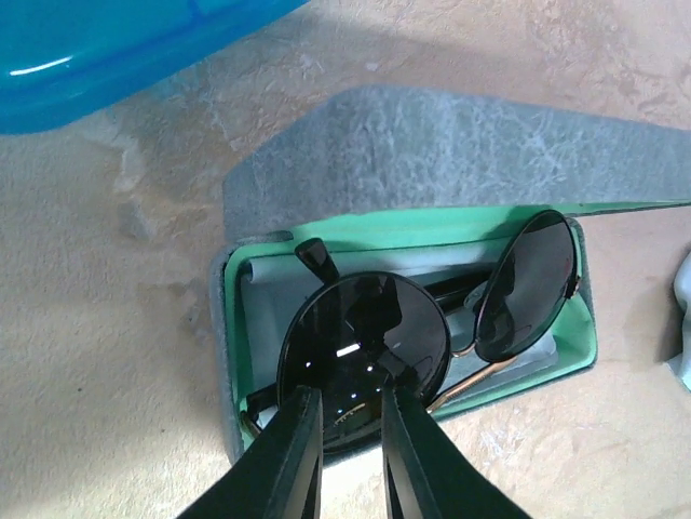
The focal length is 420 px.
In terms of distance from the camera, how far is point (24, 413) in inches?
3.88

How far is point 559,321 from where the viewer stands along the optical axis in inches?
7.35

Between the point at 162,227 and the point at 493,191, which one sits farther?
the point at 162,227

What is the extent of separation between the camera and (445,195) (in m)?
0.055

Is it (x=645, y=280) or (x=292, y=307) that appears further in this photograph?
(x=645, y=280)

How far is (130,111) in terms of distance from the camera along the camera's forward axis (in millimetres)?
114

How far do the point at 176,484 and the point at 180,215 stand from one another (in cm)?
7.4

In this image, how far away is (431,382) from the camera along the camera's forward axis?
0.131 metres

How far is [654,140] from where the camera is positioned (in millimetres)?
86

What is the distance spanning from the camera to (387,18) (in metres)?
0.160

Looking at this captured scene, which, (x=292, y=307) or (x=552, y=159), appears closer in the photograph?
(x=552, y=159)

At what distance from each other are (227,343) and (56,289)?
44mm

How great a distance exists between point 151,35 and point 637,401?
28.0 cm

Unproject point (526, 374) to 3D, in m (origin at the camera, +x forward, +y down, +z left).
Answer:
(0.166, 0.045, -0.071)

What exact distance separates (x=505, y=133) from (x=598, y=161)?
25 mm

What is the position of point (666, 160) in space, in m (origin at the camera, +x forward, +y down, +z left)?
(0.089, -0.021, -0.068)

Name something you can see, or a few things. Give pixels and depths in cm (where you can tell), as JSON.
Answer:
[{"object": "wire-framed sunglasses", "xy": [368, 342]}, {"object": "open grey-blue case", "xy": [432, 151], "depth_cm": 5.4}]

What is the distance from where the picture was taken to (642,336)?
9.43 inches
